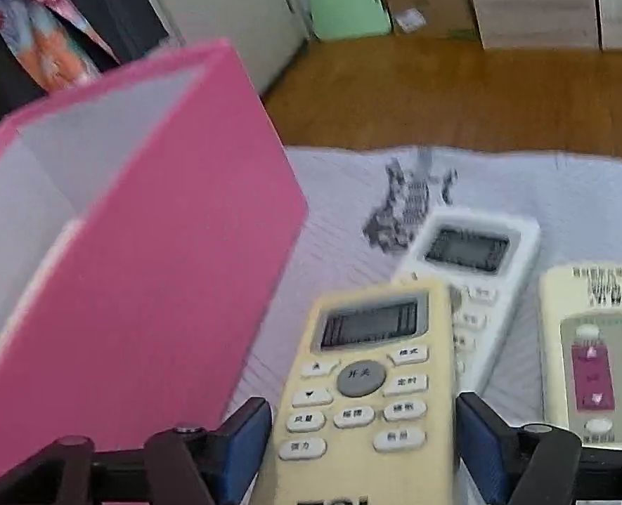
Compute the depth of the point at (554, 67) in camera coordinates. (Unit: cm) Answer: Depth: 160.3 centimeters.
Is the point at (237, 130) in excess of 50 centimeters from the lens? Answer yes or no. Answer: no
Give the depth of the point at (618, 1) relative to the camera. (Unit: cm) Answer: Close to 140.5 centimeters.
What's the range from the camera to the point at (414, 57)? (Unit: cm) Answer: Maybe 194.5 centimeters.
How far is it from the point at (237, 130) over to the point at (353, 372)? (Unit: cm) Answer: Close to 14.2 centimeters.
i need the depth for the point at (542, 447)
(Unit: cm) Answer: 8.2 centimeters.
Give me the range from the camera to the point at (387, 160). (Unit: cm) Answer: That's 30.5 centimeters.
